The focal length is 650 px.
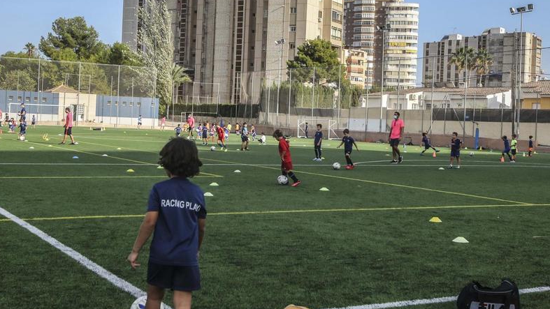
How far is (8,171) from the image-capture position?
60.4 ft

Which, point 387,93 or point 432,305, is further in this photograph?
point 387,93

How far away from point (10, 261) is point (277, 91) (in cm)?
5934

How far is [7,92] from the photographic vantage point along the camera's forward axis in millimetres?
68334

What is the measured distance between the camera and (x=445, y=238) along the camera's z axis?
978cm

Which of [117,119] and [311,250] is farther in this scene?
[117,119]

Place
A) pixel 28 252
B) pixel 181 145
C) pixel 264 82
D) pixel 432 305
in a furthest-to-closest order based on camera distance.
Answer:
pixel 264 82 > pixel 28 252 > pixel 432 305 > pixel 181 145

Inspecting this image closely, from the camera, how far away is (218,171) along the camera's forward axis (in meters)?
20.9

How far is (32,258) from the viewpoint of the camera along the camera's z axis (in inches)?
300

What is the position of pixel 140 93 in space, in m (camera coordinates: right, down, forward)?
(-15.75, -7.14, 76.12)

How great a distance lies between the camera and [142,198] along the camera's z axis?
1361cm

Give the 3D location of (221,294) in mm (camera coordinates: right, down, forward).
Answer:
(-519, 1351, 6342)

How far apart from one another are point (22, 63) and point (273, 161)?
169ft

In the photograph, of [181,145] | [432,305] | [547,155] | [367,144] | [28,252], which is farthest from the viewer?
[367,144]

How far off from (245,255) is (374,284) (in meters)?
1.89

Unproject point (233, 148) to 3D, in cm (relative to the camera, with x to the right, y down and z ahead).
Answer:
(-234, -32, 3697)

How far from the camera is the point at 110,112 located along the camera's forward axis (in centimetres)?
7450

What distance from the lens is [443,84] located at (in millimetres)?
55082

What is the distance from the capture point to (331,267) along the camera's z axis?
7.65 meters

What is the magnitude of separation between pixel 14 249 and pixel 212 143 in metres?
32.9

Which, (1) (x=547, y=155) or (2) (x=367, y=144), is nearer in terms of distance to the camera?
(1) (x=547, y=155)

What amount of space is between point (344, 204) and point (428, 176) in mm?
8705

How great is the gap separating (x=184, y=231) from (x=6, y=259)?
393 cm
